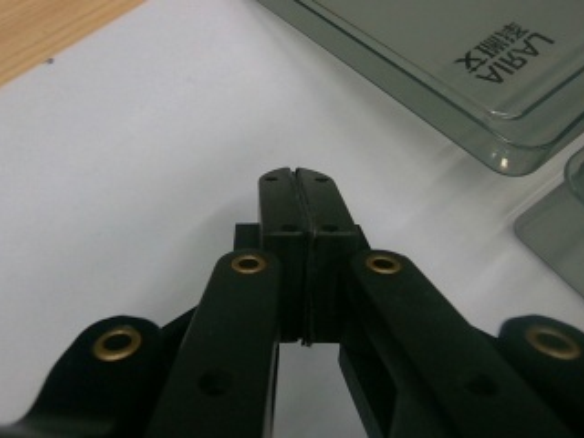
How far would I have to move to get from the spot at 207,108 to the spot at 365,31 in a straight line?
[1] 6.3 cm
[2] 3.4 cm
[3] 1.8 cm
[1] 6.3 cm
Say how far the spot at 241,137 is from the spot at 117,68.
[1] 12.7 cm
[2] 6.0 cm
[2] 6.0 cm
What's the depth to the spot at 486,218?
[1] 40.9 cm
[2] 22.4 cm
[3] 12.3 cm
[3] 12.3 cm
I need to know: is the spot at 117,68 over 20 cm from the camera?
[1] No
[2] Yes
[1] No
Which one is closer to the lens, the spot at 448,214 or the spot at 365,31, in this image?
[1] the spot at 365,31
[2] the spot at 448,214
[2] the spot at 448,214
what's the real distance the spot at 486,218 to the spot at 198,110
[1] 4.6 cm
[2] 10.1 cm
[3] 6.8 cm
[4] 3.1 cm
[2] 10.1 cm
